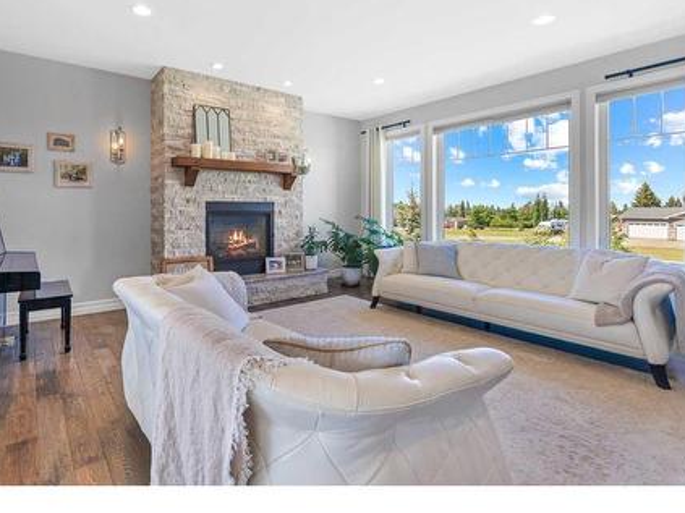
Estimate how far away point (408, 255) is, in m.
4.430
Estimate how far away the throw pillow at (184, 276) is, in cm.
215.2
